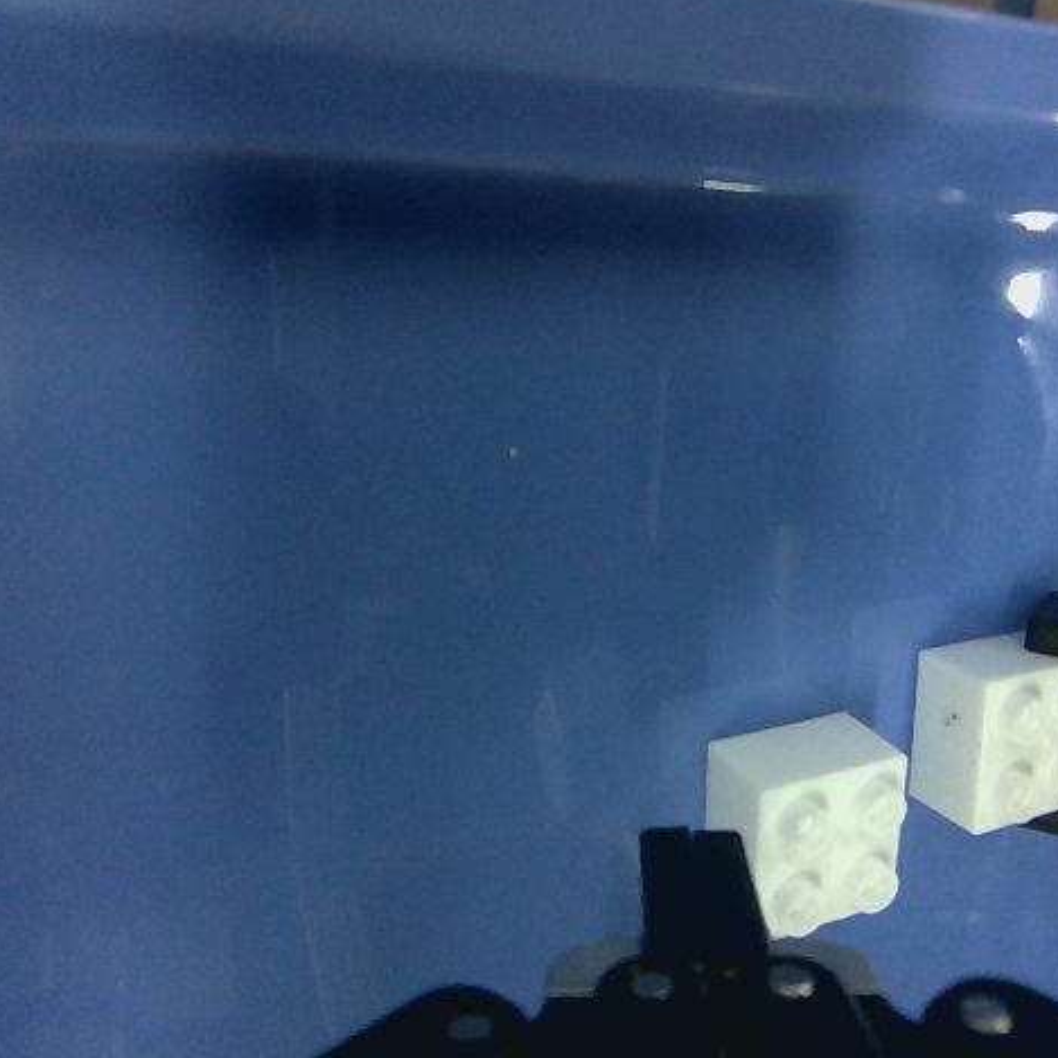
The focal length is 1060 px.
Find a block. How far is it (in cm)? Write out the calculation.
Position in the image: (810, 792)
Edge pixels: (792, 726), (834, 920)
Size in the image = sqrt((834 - 792)^2 + (920 - 726)^2) = 198 px
Physical size: about 3.7 cm
Depth = focal length * physical size / size in the image = 1060 * 3.7 / 198 = 19.8 cm
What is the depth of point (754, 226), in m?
0.171
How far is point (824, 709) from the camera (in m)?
0.216
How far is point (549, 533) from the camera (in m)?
0.176
